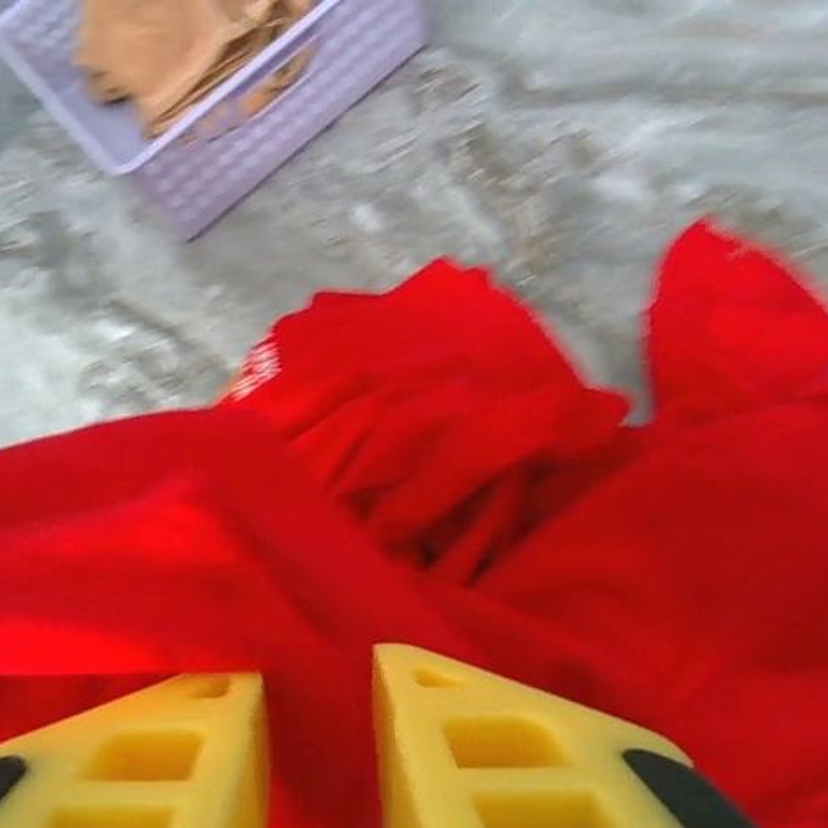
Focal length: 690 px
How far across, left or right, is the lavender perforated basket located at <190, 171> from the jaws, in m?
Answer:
left 0.083
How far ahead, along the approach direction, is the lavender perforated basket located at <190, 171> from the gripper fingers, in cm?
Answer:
41.8
